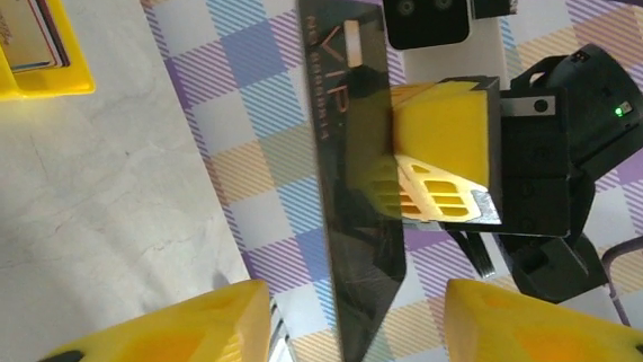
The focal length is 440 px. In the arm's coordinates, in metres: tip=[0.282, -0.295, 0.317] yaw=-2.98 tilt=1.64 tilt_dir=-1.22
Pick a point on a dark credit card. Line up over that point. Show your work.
Dark credit card: at (351, 201)
Going straight down, the gripper lands at: (341, 308)
Error right in the picture ≈ -0.016 m (measured in the arm's xy plane; from this camera angle, the point appears right of the landing spot)
Error up in the picture ≈ 0.017 m
Picture right, in the arm's axes = (cos(yaw), sin(yaw)) = (cos(-2.98), sin(-2.98)) = (-0.987, -0.161)
Picture up, in the arm's axes = (-sin(yaw), cos(yaw)) = (0.161, -0.987)
Move = error right × picture right + error up × picture up = -0.016 × (-0.987, -0.161) + 0.017 × (0.161, -0.987) = (0.019, -0.014) m
Goal = tip + move = (0.282, -0.295) + (0.019, -0.014) = (0.301, -0.309) m
Distance to move = √(0.019² + (-0.014)²) = 0.024 m
Lined up already (within 0.02 m)? 0.024 ≥ 0.02, so no
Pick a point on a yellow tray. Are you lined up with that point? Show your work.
Yellow tray: at (38, 81)
Going straight down, the gripper lands at: (341, 308)
Error right in the picture ≈ -0.109 m
Error up in the picture ≈ 0.293 m
Picture right, in the arm's axes = (cos(yaw), sin(yaw)) = (cos(-2.98), sin(-2.98)) = (-0.987, -0.161)
Picture up, in the arm's axes = (-sin(yaw), cos(yaw)) = (0.161, -0.987)
Move = error right × picture right + error up × picture up = -0.109 × (-0.987, -0.161) + 0.293 × (0.161, -0.987) = (0.155, -0.272) m
Goal = tip + move = (0.282, -0.295) + (0.155, -0.272) = (0.437, -0.567) m
Distance to move = √(0.155² + (-0.272)²) = 0.313 m
Lined up (within 0.02 m)? 0.313 ≥ 0.02, so no
